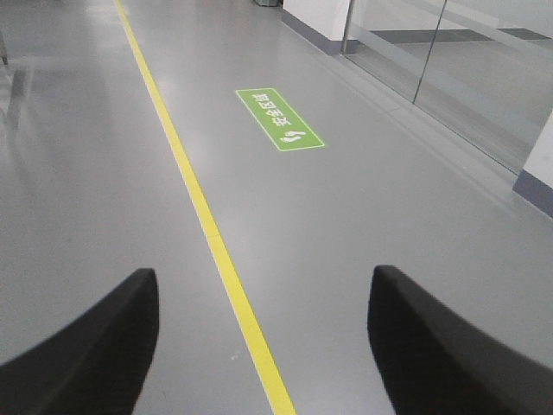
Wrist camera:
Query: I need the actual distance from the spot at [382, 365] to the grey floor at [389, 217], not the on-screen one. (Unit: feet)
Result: 5.6 ft.
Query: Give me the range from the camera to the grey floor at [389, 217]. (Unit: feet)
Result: 5.8 ft.
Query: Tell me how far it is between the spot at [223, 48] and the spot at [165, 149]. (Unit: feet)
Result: 5.1 ft.
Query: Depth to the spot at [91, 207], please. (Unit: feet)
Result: 5.4 ft.
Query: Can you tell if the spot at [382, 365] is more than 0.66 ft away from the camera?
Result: No.
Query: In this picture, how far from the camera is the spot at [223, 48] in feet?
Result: 10.8 ft.
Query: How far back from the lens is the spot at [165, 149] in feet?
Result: 6.7 ft.
